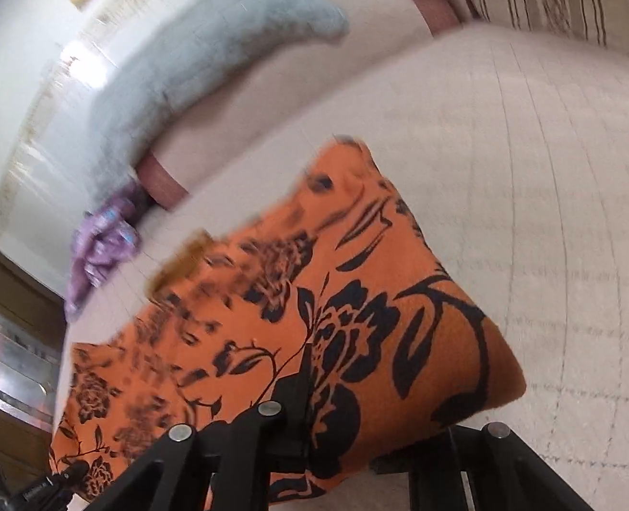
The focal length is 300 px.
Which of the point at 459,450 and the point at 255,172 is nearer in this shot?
the point at 459,450

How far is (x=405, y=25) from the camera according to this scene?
36.5 cm

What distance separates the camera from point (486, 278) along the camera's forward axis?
13.3cm

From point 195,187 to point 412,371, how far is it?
549mm

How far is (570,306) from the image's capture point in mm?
97

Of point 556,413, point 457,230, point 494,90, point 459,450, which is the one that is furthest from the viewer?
point 494,90

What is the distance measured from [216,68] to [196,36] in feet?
0.218

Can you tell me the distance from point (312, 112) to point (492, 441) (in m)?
0.458

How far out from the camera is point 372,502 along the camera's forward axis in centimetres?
9.5

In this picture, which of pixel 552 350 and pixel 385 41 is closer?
pixel 552 350

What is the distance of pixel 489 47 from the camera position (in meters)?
0.281

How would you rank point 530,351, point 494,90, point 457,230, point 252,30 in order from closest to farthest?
point 530,351, point 457,230, point 494,90, point 252,30

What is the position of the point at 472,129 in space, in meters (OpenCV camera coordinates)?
(0.128, -0.106, 0.200)

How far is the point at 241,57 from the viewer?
1.252ft

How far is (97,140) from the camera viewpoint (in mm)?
392

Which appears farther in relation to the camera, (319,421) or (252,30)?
(252,30)

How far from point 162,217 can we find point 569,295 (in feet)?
1.948

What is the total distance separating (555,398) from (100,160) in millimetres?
645

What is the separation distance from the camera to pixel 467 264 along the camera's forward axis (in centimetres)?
14.4

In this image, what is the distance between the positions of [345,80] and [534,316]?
0.462 metres

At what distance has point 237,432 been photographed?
0.208 feet

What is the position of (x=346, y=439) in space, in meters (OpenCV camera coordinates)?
(0.007, 0.044, 0.060)

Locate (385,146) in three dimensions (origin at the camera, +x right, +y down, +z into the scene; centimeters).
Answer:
(6.3, -10.0, 24.7)
